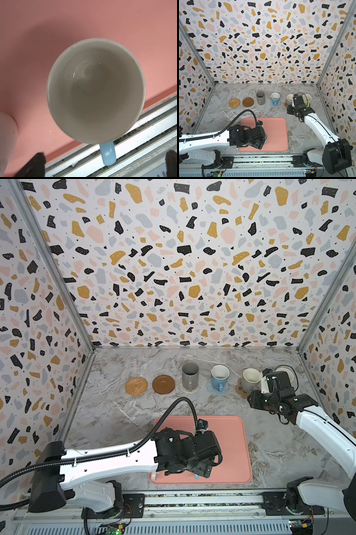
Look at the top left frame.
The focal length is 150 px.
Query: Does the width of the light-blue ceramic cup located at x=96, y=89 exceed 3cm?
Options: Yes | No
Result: Yes
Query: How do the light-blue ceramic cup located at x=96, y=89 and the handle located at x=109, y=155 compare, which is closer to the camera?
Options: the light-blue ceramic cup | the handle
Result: the handle
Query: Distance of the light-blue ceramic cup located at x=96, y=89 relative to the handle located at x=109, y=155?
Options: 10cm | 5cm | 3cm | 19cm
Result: 10cm
